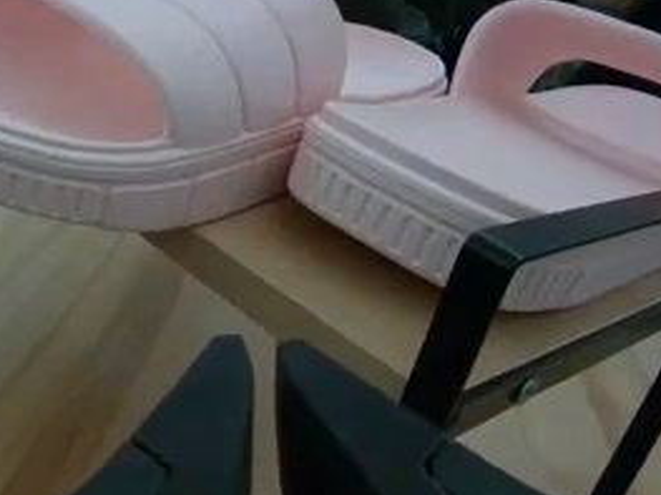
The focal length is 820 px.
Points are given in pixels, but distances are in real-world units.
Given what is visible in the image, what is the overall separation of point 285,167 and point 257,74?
2.6 centimetres

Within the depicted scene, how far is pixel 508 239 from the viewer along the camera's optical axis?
0.15 meters

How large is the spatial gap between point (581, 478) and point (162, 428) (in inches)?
15.38

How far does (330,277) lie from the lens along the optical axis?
200 millimetres

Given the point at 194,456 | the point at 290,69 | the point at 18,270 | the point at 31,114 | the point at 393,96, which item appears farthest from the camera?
the point at 18,270

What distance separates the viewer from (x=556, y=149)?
0.829ft

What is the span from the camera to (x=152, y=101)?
0.636 ft

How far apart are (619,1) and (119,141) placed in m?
2.61

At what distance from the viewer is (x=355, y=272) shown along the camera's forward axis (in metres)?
0.20

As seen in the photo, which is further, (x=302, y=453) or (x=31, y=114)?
(x=31, y=114)

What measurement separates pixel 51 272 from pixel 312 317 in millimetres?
302

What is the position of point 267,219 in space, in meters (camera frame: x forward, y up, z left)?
(0.216, 0.007, 0.017)

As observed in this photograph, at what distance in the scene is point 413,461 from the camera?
0.07 meters

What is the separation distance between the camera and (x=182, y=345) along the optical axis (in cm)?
42.0

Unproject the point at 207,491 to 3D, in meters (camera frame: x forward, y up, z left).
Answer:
(0.065, -0.020, 0.010)

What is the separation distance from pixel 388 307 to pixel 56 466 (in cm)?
18.8

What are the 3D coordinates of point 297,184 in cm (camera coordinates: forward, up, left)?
(20.3, 1.6, 0.9)

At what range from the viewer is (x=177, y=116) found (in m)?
0.19

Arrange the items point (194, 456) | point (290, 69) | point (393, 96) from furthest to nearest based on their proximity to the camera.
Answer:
point (393, 96), point (290, 69), point (194, 456)

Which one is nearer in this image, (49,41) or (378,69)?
(49,41)

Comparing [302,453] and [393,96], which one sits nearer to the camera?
[302,453]

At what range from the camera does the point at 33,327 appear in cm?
39.3

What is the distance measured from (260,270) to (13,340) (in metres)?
0.23
